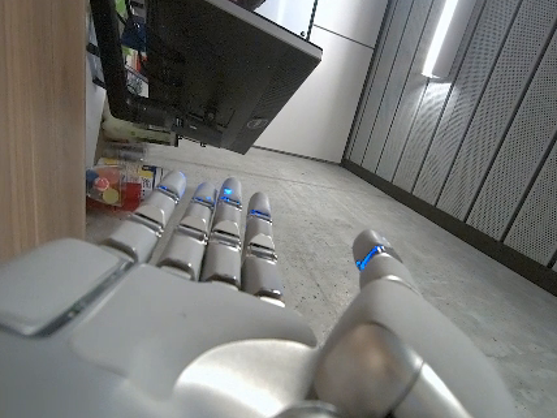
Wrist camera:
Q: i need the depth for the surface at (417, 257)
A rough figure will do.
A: 113 centimeters
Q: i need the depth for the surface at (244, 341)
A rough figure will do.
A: 6 centimeters
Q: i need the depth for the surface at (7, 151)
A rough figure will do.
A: 23 centimeters
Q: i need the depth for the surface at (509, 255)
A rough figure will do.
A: 129 centimeters
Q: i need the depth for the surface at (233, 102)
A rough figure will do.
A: 80 centimeters
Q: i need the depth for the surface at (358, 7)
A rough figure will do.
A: 213 centimeters
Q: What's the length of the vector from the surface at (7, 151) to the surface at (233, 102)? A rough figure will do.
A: 62 centimeters
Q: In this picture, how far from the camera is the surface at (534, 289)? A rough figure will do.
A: 114 centimeters
